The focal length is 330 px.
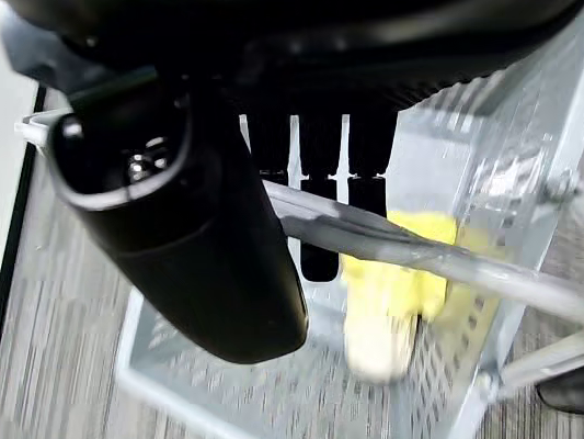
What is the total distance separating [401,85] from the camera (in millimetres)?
69

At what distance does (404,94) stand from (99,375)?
1.045 m

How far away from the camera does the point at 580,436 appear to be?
0.502 m

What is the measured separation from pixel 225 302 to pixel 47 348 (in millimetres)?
1176

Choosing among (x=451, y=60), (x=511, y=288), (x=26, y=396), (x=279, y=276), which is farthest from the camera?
(x=26, y=396)

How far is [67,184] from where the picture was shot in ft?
0.187

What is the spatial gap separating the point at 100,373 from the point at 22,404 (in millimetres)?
317

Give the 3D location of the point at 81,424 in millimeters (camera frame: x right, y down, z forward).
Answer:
(-543, 528, 851)

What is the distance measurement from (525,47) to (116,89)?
74 millimetres

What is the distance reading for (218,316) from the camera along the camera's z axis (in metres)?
0.076

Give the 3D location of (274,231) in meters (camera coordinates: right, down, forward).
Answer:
(-0.004, 0.003, 0.079)

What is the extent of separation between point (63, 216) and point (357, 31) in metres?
1.257

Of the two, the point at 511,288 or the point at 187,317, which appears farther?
the point at 511,288

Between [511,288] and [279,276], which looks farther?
[511,288]

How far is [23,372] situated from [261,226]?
127.2cm

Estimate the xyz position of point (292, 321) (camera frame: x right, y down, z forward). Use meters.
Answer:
(0.000, 0.028, 0.090)

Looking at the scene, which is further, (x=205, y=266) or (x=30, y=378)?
(x=30, y=378)

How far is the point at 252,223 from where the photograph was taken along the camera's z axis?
69 millimetres

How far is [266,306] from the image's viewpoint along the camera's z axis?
0.266ft

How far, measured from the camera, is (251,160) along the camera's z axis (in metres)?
0.071

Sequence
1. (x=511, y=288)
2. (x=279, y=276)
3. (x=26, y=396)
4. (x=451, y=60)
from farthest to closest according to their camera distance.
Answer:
(x=26, y=396), (x=511, y=288), (x=279, y=276), (x=451, y=60)

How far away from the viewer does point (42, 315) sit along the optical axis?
3.280 feet

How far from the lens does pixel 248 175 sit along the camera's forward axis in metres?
0.069
